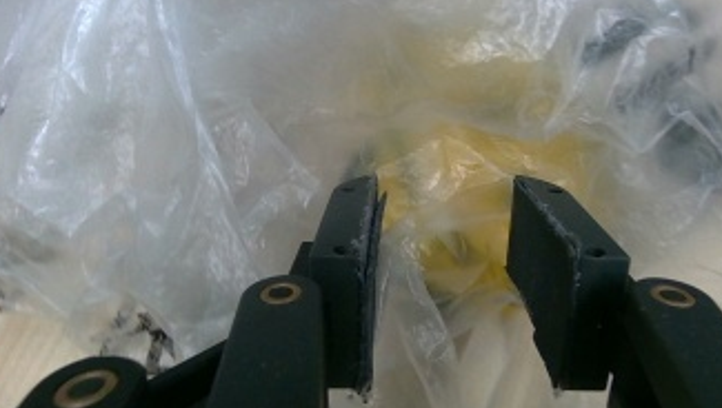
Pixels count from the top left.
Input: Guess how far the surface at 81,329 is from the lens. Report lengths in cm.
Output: 10.4cm.
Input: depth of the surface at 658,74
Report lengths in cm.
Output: 13.0cm.
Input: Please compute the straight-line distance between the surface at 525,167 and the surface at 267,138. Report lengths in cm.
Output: 6.7cm.
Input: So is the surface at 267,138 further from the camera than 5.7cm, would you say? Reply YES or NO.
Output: YES.
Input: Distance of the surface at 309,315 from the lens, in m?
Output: 0.066m.
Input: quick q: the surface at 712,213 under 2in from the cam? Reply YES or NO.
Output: NO.
